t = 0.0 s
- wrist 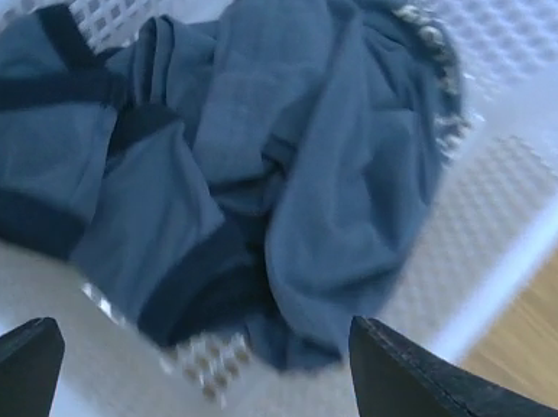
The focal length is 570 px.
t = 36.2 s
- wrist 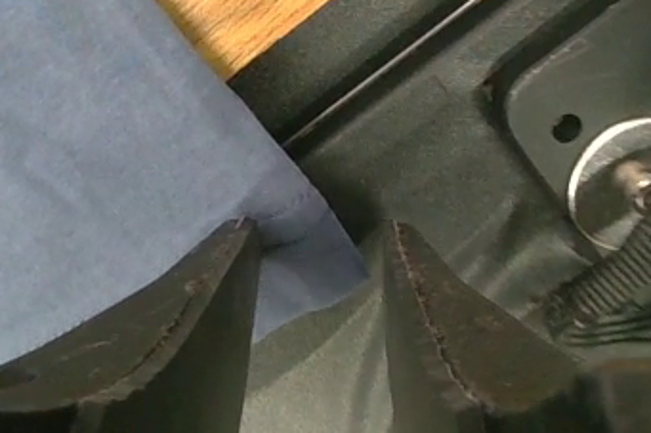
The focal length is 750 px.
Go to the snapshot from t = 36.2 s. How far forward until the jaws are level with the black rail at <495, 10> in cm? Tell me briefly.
3.3 cm along the approach axis.
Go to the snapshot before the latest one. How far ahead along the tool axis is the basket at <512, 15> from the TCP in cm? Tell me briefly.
Close to 23.0 cm.
